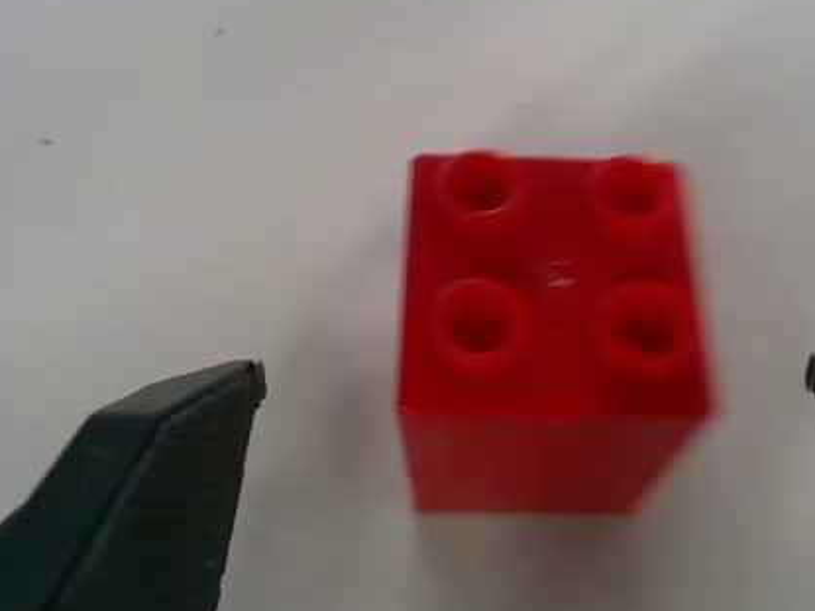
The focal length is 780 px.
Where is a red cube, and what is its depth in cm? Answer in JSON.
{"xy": [556, 333], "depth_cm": 8.7}
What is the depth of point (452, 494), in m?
0.103
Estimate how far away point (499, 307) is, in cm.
8.5
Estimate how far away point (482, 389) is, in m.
0.083
